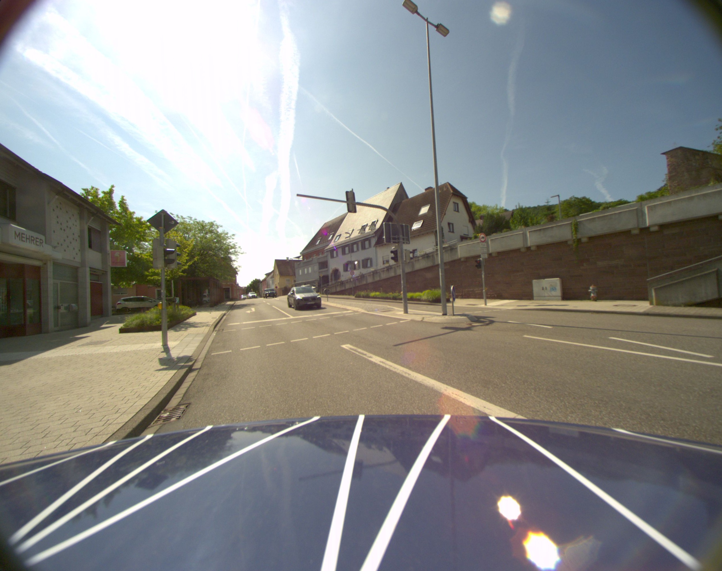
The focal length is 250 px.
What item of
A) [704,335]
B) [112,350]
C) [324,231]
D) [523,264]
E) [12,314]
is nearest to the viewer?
[704,335]

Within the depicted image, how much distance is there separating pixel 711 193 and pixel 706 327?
7536mm

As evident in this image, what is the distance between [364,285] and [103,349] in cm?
2664

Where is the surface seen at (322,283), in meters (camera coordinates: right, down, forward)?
(-7.85, -0.97, 49.48)

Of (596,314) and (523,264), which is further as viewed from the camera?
(523,264)

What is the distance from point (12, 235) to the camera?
724 centimetres

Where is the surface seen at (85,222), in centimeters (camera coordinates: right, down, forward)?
(-1294, -305, 1184)

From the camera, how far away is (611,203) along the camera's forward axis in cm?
1345

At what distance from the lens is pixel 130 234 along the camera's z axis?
60.3ft

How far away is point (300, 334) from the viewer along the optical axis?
917cm

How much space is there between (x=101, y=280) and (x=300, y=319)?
32.5 feet

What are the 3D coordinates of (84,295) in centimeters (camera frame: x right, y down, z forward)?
(-1303, 31, 1189)

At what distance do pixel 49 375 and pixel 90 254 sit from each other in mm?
9706

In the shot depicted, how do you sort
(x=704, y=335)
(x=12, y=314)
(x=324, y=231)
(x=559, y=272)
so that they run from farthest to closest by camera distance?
(x=324, y=231), (x=559, y=272), (x=12, y=314), (x=704, y=335)

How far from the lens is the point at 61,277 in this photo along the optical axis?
9905 mm

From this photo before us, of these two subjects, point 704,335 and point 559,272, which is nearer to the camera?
point 704,335

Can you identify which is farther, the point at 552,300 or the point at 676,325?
the point at 552,300

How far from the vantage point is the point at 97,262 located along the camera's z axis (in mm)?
12364

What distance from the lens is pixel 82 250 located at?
11531 millimetres

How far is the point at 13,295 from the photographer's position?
9.34 m

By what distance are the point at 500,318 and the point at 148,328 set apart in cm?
1413

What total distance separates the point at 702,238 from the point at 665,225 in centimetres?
128

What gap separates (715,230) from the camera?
35.2ft
